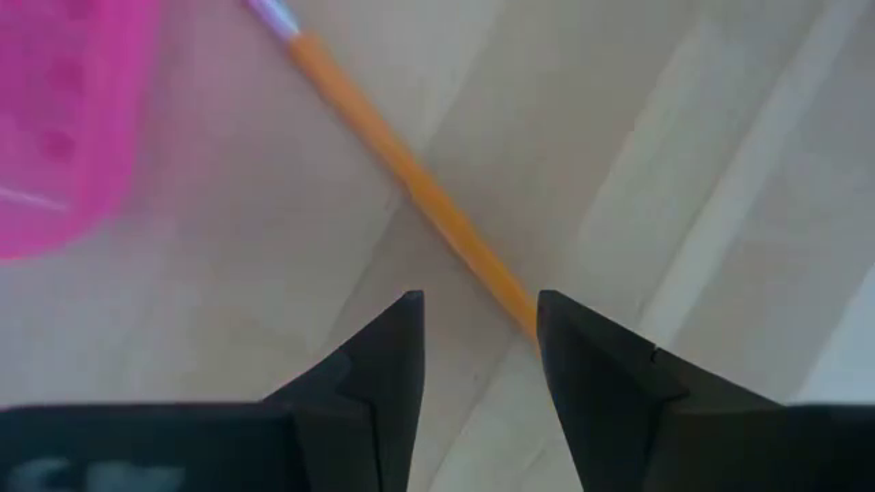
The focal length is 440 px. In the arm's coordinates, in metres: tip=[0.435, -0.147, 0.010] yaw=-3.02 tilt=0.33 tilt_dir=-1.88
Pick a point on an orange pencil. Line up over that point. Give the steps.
Orange pencil: at (410, 172)
Where the gripper would land: (464, 306)
Offset right in the picture ≈ -0.016 m
Offset up in the picture ≈ 0.037 m
Picture right, in the arm's axes = (cos(yaw), sin(yaw)) = (cos(-3.02), sin(-3.02)) = (-0.993, -0.121)
Picture up, in the arm's axes = (-sin(yaw), cos(yaw)) = (0.121, -0.993)
Move = offset right × picture right + offset up × picture up = -0.016 × (-0.993, -0.121) + 0.037 × (0.121, -0.993) = (0.020, -0.035) m
Goal = tip + move = (0.435, -0.147) + (0.020, -0.035) = (0.455, -0.182) m
Length of the move = √(0.020² + (-0.035)²) = 0.040 m
Lined up already (within 0.02 m)? 0.040 ≥ 0.02, so no
